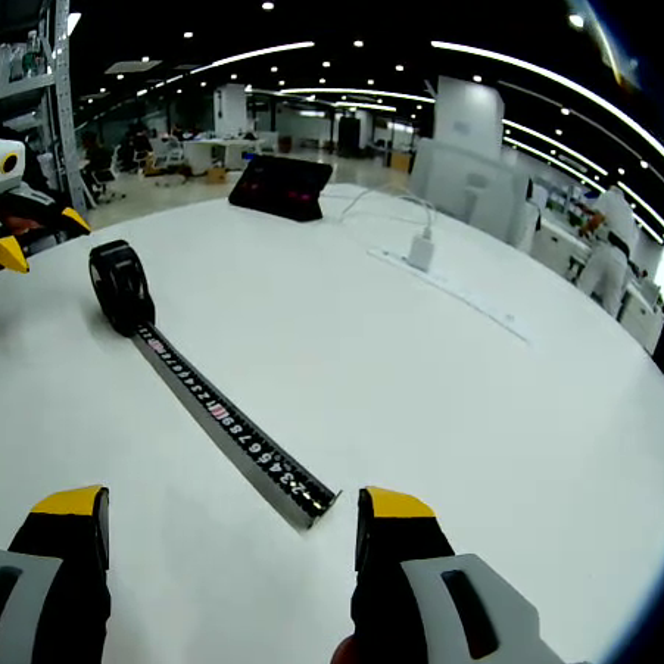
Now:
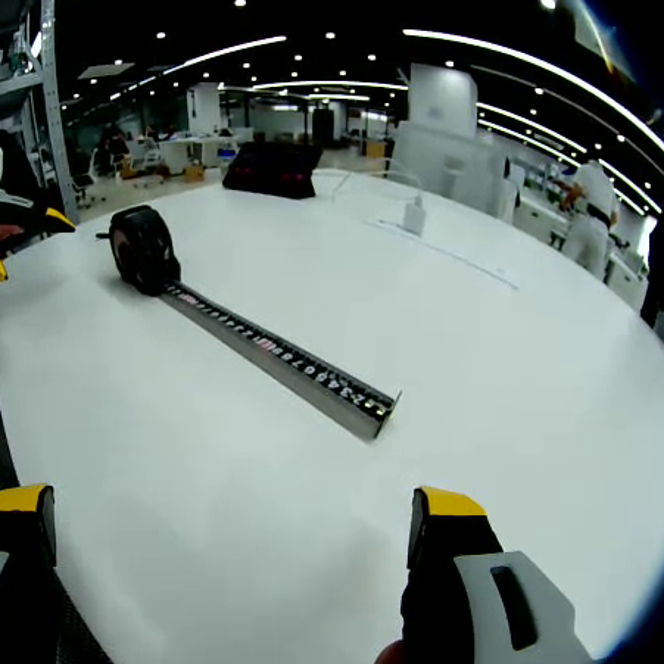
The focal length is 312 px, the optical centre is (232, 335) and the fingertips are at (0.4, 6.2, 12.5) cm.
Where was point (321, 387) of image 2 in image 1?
[262, 470]
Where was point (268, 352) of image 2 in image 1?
[218, 422]
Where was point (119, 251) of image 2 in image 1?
[96, 286]
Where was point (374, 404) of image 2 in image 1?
[312, 497]
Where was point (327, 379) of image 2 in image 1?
[271, 460]
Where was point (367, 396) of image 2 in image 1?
[308, 486]
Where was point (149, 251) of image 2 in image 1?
[120, 291]
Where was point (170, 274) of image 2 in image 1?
[144, 314]
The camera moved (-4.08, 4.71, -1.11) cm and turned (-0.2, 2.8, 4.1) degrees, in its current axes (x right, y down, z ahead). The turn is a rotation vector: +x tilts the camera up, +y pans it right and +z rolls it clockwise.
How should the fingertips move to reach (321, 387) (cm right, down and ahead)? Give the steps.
In image 1: (262, 470)
Lens distortion: too large to triangulate
Depth by eye ≈ 18.8 cm
Right of the camera ≈ 5.6 cm
Down from the camera ≈ 3.3 cm
Offset = (right, down, depth) - fingertips = (5.6, 3.3, 18.8) - (0.4, 6.2, 12.5) = (5.2, -2.9, 6.3) cm
Would closing now pinch that exact spot? no
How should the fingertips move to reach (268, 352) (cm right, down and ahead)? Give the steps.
In image 1: (218, 422)
Lens distortion: small
Without the rotation = (218, 422) rotated by (0.2, -2.8, -4.1) degrees = (209, 422)
Shift in y = 422 - 352 = 70 px
Pixels from centre = 422 - 335 = 87 px
Depth = (focal length × move down - pixels from centre × move ahead) / shift = (312 × 4.71 - 87 × (-1.11)) / 70 = (1469.52 - (-96.57)) / 70 = 1566.09 / 70 = 22.4 cm
Right of the camera = (x - centre x) × depth / focal length = (268 - 232) × 22.4 / 312 = 2.6 cm
Down from the camera = (y - centre y) × depth / focal length = (352 - 335) × 22.4 / 312 = 1.2 cm
Offset = (right, down, depth) - fingertips = (2.6, 1.2, 22.4) - (0.4, 6.2, 12.5) = (2.2, -5.0, 9.9) cm
Would closing now pinch that exact spot? no
